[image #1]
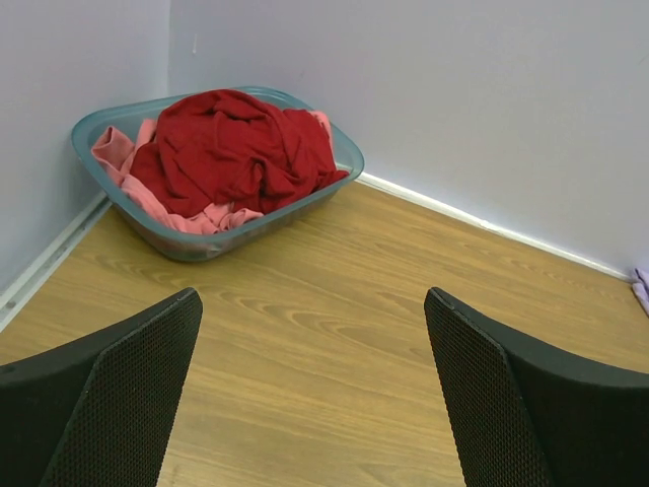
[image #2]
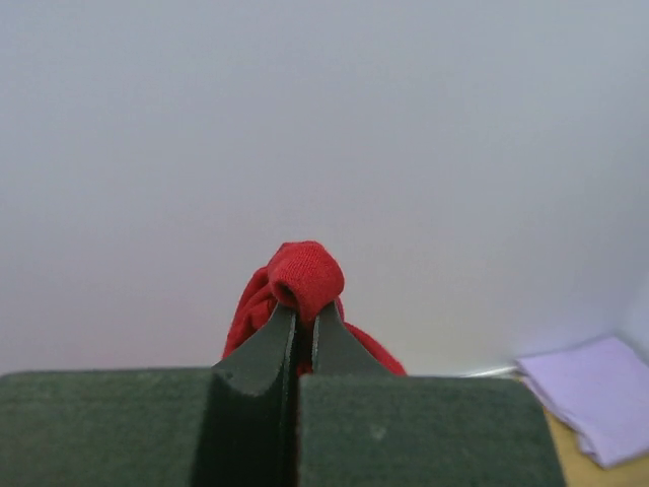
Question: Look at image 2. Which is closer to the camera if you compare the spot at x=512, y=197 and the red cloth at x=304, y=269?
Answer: The red cloth at x=304, y=269 is closer to the camera.

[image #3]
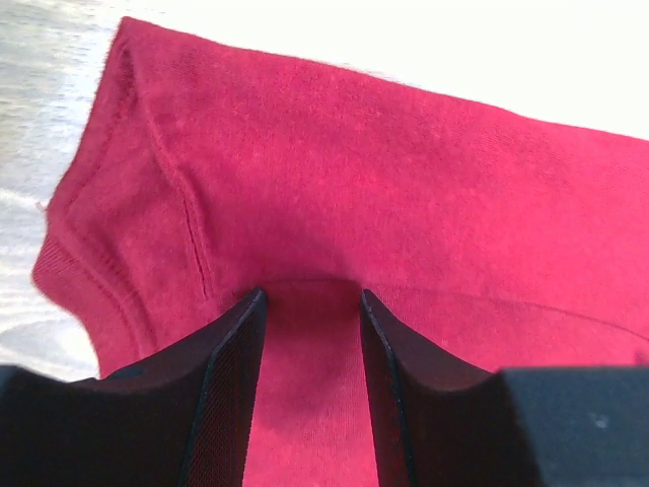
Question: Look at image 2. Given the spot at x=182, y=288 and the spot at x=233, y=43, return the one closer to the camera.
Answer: Closer: the spot at x=233, y=43

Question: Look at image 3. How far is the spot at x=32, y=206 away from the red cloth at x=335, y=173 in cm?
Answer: Best guess: 10.8 centimetres.

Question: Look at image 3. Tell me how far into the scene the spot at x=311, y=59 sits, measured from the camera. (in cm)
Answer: I'd estimate 13.3 centimetres.

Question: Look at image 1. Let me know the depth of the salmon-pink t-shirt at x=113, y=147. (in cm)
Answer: 46.5 centimetres or so.

